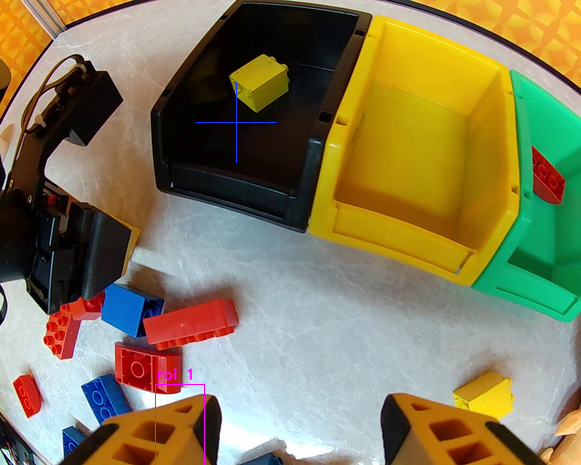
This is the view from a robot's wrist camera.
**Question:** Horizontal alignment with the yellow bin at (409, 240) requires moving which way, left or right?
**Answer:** Right

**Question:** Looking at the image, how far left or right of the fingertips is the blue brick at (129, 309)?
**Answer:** Left: 12.3 centimetres

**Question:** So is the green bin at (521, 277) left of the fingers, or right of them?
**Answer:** Right

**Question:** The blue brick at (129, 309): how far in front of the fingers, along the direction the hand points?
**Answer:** Approximately 9.8 centimetres

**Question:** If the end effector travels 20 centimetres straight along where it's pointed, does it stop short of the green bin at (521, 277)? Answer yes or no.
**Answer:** No

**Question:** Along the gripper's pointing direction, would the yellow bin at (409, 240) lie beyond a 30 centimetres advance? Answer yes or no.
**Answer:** No

